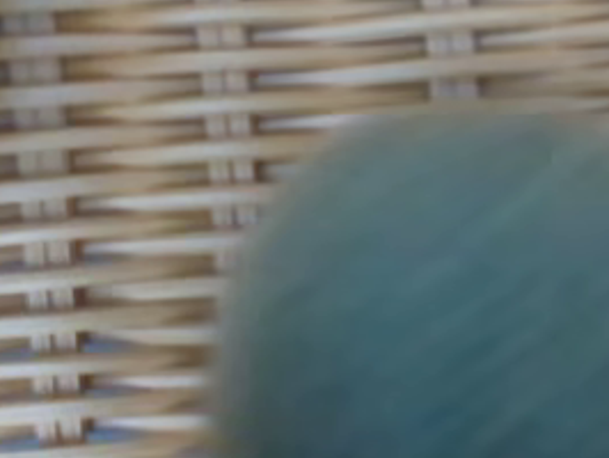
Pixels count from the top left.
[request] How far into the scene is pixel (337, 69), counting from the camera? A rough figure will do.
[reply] About 18 cm.
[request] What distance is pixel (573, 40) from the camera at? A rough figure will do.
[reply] Its depth is about 18 cm.
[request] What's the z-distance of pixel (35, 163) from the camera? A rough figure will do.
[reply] The depth is 18 cm.
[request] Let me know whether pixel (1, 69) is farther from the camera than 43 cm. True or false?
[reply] false
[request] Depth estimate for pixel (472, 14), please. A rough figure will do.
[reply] About 18 cm from the camera.
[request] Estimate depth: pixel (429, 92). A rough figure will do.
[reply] Depth: 18 cm.
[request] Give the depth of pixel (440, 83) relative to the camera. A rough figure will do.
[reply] Its depth is about 18 cm.
